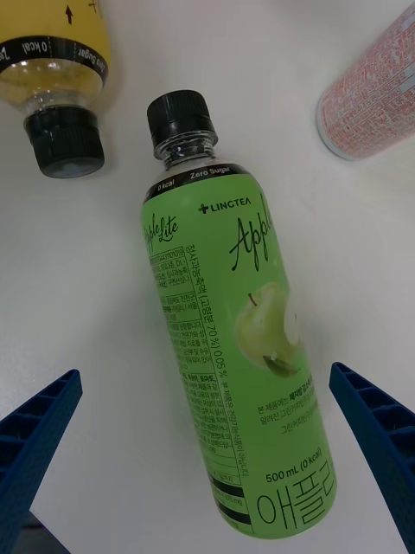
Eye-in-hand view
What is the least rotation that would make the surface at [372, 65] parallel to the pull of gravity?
1°
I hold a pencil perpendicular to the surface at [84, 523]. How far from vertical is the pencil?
0°
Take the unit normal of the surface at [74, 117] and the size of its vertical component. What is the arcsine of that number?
67°
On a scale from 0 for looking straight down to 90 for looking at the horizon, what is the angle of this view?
12°
